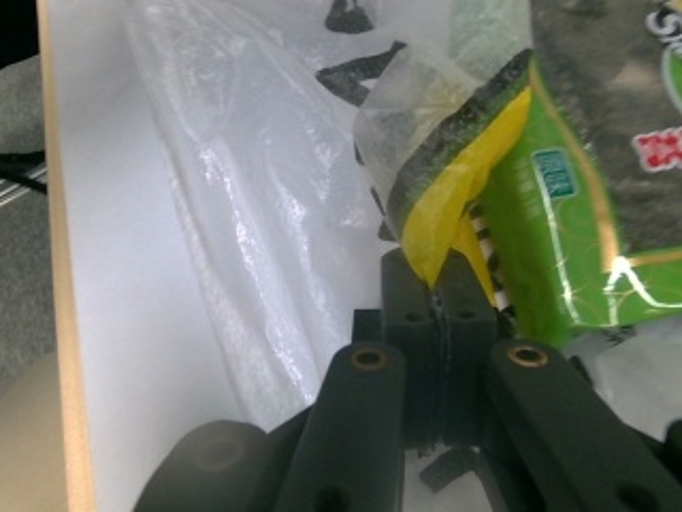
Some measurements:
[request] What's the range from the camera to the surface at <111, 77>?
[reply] 20.1 cm
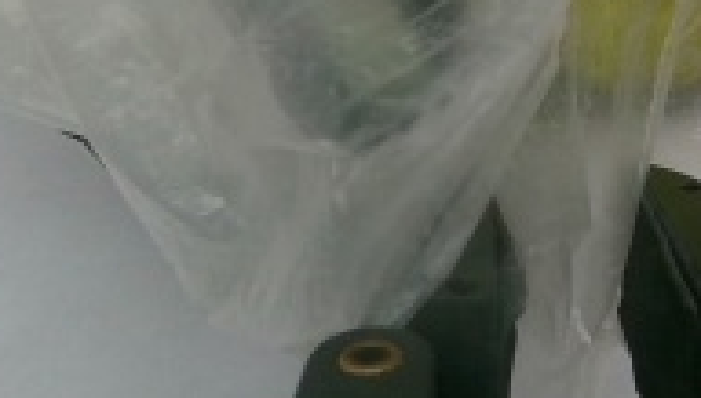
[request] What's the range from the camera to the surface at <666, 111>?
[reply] 12.4 cm
